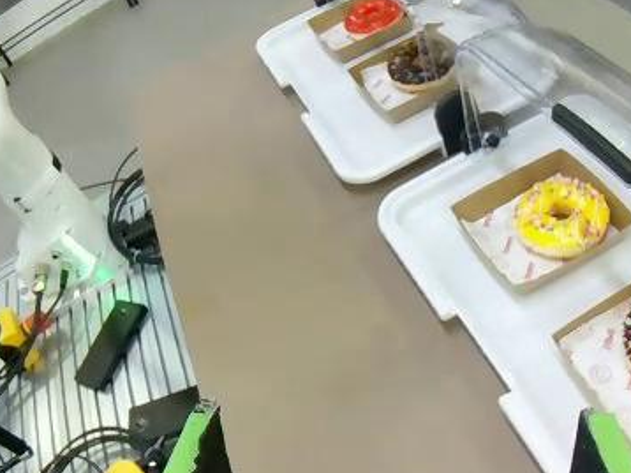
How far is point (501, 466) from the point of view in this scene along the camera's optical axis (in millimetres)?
491

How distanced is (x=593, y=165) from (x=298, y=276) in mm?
349

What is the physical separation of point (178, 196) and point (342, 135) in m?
0.244

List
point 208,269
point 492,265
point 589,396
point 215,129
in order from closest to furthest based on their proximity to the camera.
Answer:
point 589,396, point 492,265, point 208,269, point 215,129

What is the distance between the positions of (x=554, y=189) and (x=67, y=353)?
0.774 metres

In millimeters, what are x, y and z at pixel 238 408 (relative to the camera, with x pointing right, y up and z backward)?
(-78, -171, -622)

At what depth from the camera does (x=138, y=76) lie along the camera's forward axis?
10.319 feet

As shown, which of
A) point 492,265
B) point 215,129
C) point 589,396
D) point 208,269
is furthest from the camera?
point 215,129

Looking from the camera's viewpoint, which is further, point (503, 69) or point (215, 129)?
point (215, 129)

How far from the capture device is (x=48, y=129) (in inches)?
124.71

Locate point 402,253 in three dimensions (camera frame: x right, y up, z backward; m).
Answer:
(0.088, -0.017, -0.642)

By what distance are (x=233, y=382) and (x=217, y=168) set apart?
0.345 metres

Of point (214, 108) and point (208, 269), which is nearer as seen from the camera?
point (208, 269)

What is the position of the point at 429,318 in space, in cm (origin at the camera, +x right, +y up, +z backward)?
(11.0, -8.0, -61.0)

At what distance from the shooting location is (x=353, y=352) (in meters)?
0.618

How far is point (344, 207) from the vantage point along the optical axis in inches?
29.51

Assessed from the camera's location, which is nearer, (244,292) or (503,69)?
(503,69)

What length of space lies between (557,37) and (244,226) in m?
0.429

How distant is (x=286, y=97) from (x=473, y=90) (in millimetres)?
337

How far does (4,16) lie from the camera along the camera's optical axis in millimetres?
3842

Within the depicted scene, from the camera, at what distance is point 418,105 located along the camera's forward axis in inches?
31.64

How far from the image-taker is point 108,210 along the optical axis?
1.100 meters

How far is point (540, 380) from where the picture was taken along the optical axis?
1.713 feet
